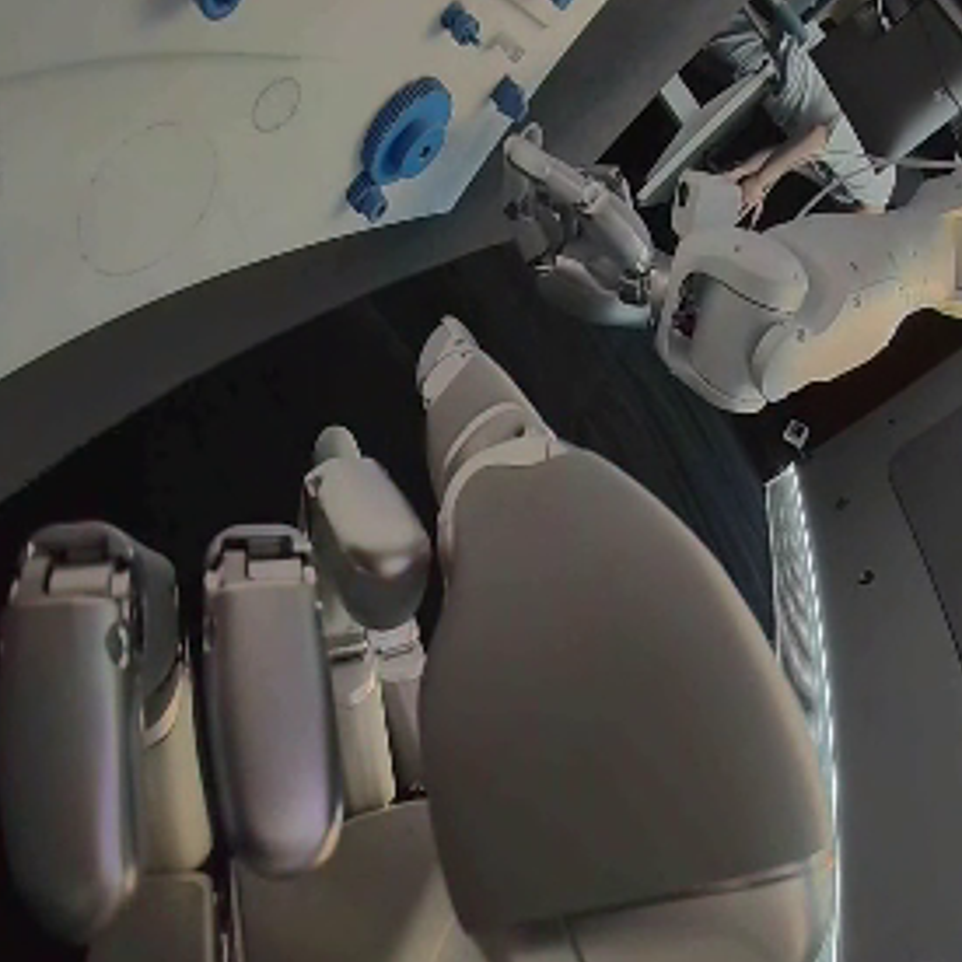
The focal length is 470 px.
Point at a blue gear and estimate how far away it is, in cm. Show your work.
Position in the image: (411, 127)
Opposite edges: (371, 178), (443, 88)
Apparent size = sqrt((443 - 371)^2 + (178 - 88)^2) = 115 px
True size ≈ 5.9 cm
Distance = focal length * true size / apparent size = 470 * 5.9 / 115 = 24.1 cm
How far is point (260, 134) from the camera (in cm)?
16.5
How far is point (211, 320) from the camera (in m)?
0.253
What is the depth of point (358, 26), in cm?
15.4
